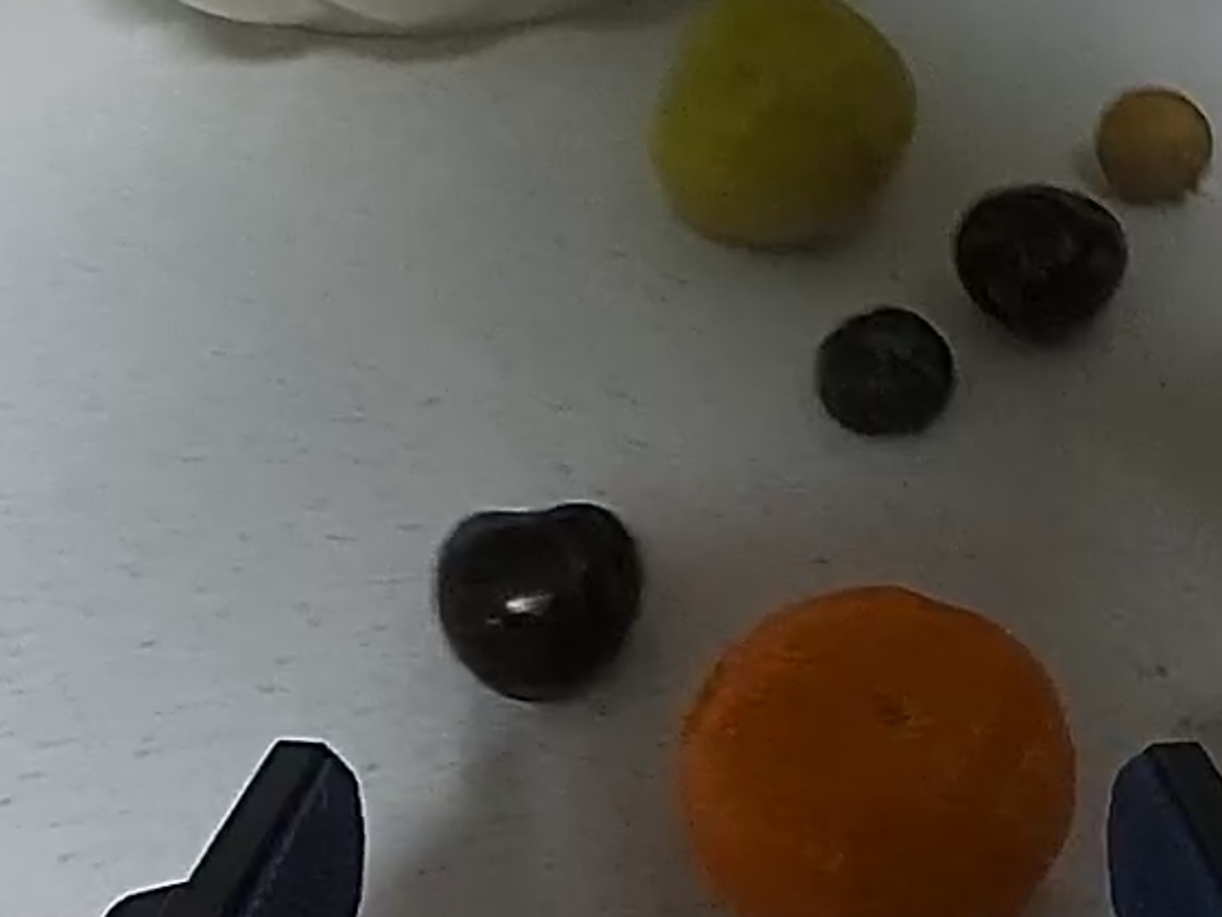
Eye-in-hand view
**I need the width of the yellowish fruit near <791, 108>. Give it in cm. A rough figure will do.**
4 cm

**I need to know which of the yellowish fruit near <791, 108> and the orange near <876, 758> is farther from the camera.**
the yellowish fruit

